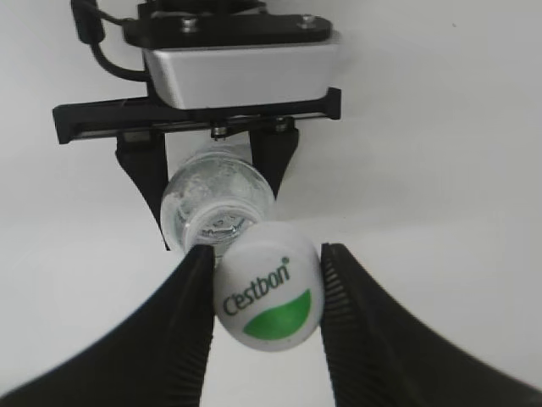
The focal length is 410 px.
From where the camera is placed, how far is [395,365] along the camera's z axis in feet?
0.214

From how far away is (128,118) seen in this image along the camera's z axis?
0.224m

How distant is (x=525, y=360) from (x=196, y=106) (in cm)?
36.7

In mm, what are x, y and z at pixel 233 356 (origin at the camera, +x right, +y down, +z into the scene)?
(-32, 136, 337)

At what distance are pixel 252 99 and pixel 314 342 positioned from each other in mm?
244

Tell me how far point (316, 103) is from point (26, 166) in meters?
0.214

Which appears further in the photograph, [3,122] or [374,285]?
[3,122]

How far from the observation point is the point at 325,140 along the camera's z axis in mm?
323

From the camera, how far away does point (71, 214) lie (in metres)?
0.310

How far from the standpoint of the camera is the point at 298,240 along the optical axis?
11.2 cm

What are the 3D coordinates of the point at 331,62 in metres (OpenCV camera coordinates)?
(0.023, -0.050, 0.166)

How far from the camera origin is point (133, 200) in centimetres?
31.4

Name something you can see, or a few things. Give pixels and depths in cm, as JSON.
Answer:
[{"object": "cap", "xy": [273, 298], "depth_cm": 10.8}]

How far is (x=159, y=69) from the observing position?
154 millimetres

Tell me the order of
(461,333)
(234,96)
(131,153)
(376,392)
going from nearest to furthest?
(376,392)
(234,96)
(131,153)
(461,333)

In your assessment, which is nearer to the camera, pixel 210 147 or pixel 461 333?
pixel 210 147

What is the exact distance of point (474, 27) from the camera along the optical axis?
322 mm

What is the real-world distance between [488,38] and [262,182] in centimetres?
23.5
